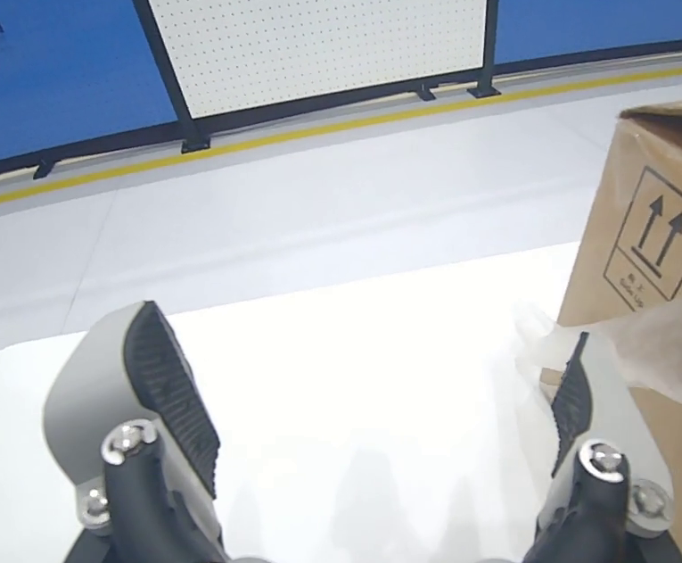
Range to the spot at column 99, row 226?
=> I'd say 65.4 inches.
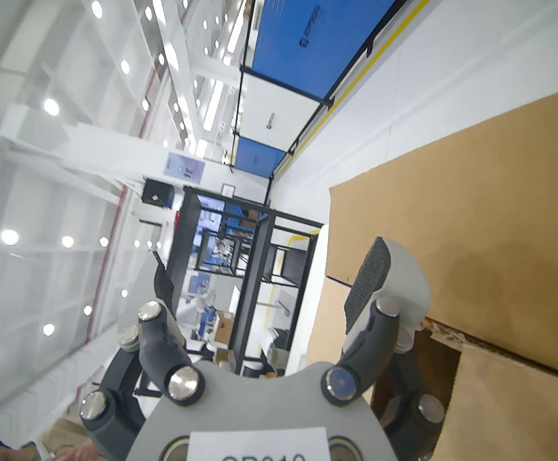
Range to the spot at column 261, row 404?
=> I'd say 2.4 inches.
